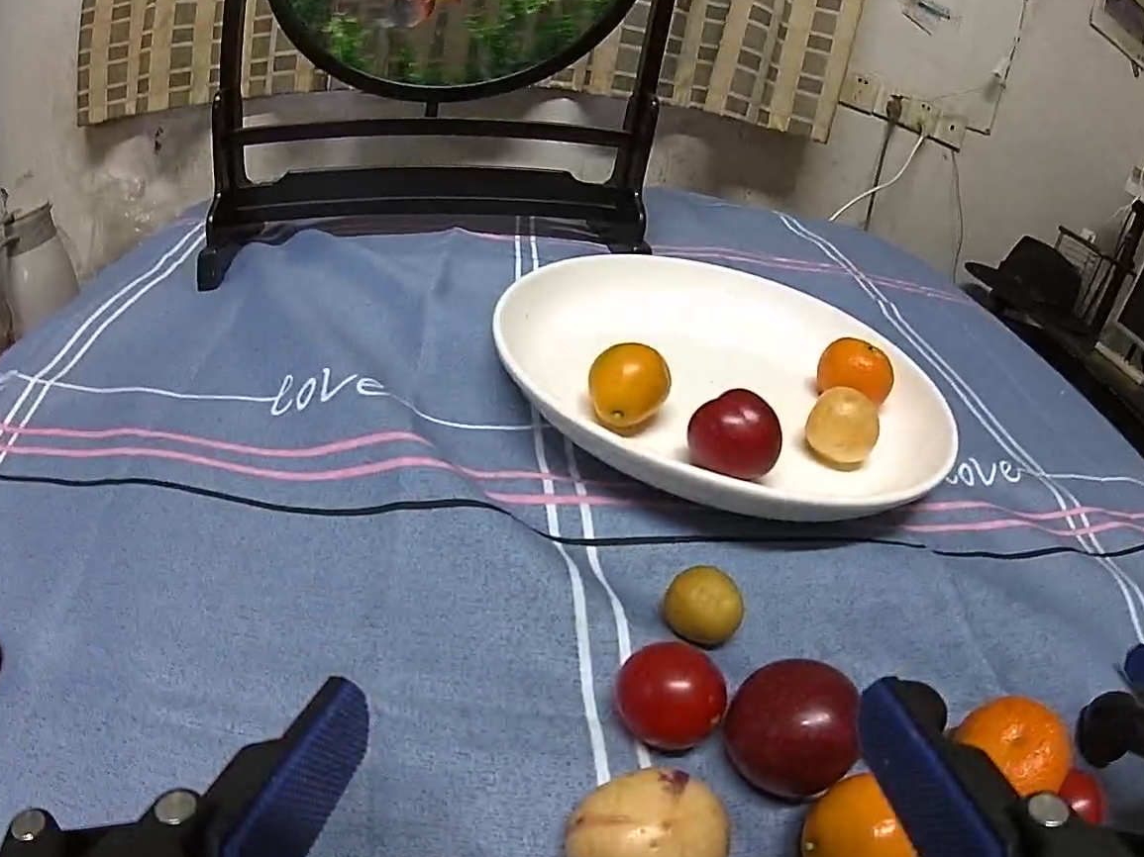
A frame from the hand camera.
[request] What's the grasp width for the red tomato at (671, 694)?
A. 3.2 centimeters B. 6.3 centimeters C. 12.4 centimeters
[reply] A. 3.2 centimeters
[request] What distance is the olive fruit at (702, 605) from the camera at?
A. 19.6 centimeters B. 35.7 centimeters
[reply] A. 19.6 centimeters
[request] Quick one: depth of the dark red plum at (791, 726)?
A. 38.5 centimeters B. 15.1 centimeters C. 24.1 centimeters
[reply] B. 15.1 centimeters
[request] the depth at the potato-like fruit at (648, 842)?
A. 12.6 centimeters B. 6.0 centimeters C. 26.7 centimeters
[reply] A. 12.6 centimeters
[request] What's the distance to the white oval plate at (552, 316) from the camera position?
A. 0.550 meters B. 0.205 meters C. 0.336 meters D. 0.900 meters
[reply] C. 0.336 meters
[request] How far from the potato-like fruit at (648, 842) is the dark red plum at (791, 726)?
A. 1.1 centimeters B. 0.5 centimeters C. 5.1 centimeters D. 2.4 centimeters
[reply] C. 5.1 centimeters
